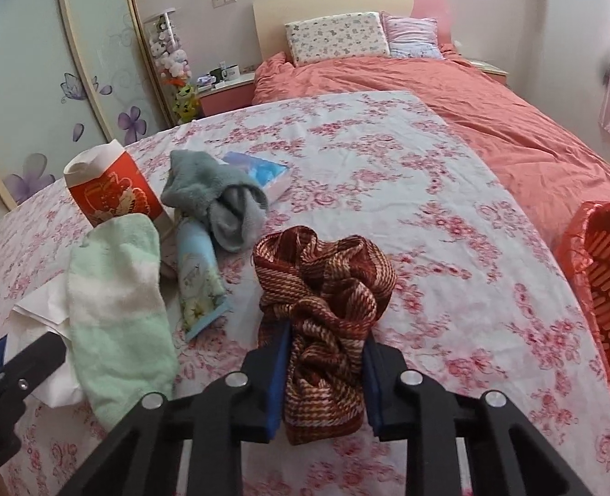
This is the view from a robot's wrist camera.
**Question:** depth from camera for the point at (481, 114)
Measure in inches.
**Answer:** Depth: 34.7 inches.

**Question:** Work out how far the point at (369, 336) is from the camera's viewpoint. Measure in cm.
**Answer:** Its depth is about 9.9 centimeters.

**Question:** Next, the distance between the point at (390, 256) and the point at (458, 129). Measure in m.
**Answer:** Estimated: 0.885 meters.

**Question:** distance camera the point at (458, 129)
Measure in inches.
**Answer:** About 31.2 inches from the camera.

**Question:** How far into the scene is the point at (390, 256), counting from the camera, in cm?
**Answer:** Depth: 15.9 centimeters.

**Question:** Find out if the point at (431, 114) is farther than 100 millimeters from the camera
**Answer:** Yep

